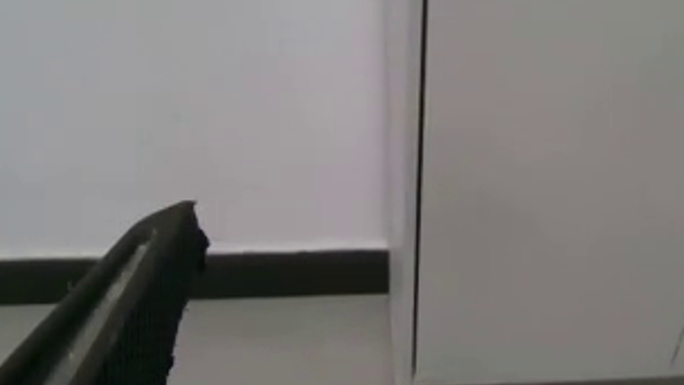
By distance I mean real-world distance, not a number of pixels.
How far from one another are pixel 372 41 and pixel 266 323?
0.314 metres

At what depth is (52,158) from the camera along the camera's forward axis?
0.707 meters

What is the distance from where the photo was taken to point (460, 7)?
381 mm

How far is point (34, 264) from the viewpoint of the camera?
30.17 inches

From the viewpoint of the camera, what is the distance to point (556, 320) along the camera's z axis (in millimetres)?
537

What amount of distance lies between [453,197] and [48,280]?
1.625 ft

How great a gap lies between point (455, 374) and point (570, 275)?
5.04 inches

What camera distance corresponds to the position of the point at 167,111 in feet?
2.231

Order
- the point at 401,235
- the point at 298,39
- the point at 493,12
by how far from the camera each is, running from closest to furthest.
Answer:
the point at 493,12 < the point at 401,235 < the point at 298,39

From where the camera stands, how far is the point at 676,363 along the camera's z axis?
1.909ft

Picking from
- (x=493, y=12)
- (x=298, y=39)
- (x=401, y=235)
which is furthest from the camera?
(x=298, y=39)

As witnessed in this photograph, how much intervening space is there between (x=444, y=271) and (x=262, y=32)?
0.272 meters

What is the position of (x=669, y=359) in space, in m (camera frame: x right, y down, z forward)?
(0.275, 0.139, 0.580)

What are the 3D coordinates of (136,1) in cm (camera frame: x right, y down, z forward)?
(-16.5, -15.4, 62.5)

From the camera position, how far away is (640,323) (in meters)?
0.546

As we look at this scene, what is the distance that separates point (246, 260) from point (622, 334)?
38.8 cm

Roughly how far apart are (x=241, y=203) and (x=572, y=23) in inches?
16.75

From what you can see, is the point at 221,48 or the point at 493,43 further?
the point at 221,48

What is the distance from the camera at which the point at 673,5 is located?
0.385 metres

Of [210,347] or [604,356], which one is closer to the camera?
[604,356]

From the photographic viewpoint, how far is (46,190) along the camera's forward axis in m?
0.726

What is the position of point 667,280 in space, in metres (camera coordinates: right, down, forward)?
(0.241, 0.065, 0.517)

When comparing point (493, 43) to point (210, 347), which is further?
point (210, 347)
